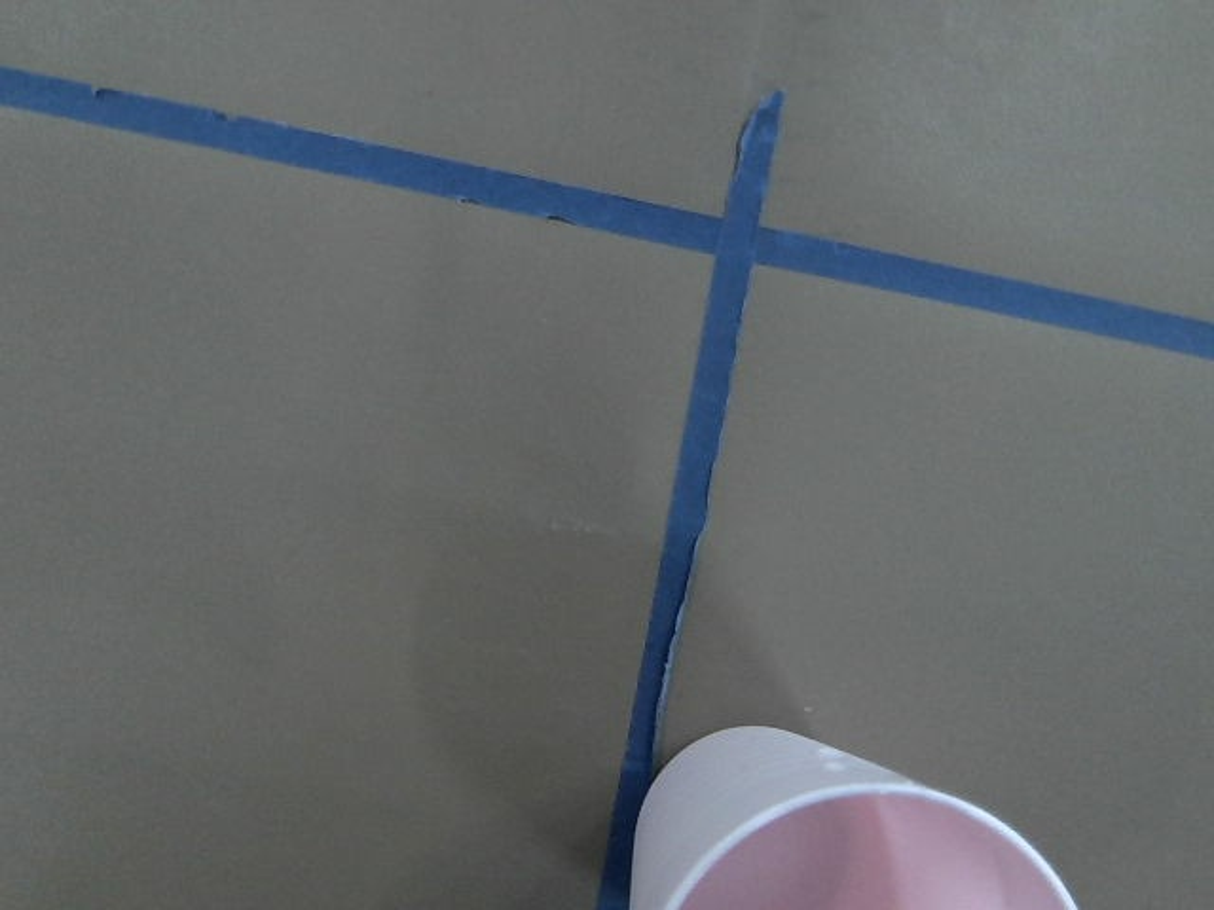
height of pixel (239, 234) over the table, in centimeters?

0.0

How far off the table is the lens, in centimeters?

22.0

